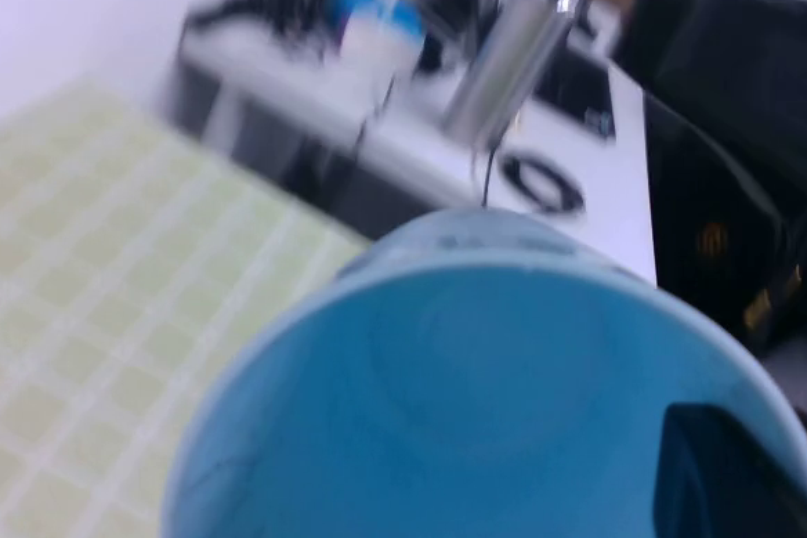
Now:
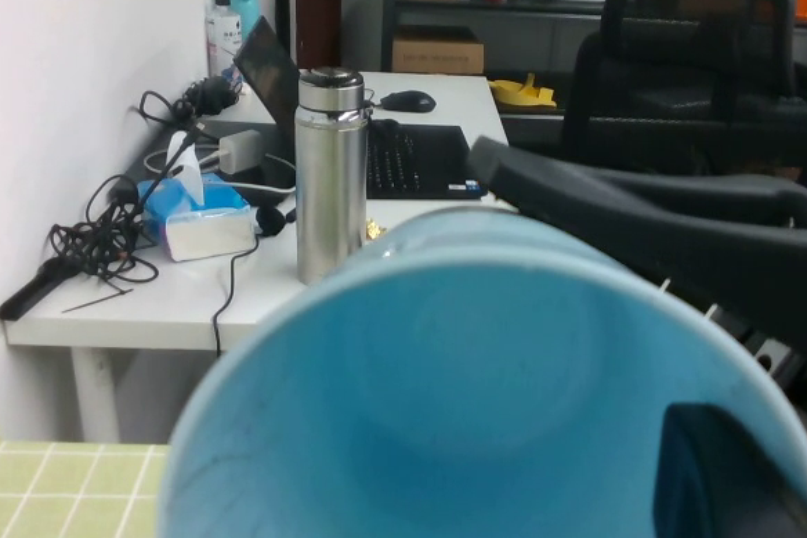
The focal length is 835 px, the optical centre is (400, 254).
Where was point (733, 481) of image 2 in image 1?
on the gripper
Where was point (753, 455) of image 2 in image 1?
on the gripper
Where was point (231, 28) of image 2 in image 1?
out of view
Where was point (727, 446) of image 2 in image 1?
on the gripper
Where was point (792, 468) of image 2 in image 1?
on the gripper
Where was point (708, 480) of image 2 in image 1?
on the gripper
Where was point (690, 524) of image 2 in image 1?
on the gripper
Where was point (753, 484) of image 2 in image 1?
on the gripper
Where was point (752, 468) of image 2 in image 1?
on the gripper
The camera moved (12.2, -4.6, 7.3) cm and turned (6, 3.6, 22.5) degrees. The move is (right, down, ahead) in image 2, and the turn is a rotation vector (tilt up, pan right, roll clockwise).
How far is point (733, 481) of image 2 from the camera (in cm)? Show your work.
Same point in image 1: it moves with the camera, so can't triangulate
Depth by eye ~ 8.9 cm
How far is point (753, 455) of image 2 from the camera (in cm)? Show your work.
Same point in image 1: it moves with the camera, so can't triangulate
Depth by eye ~ 9.6 cm
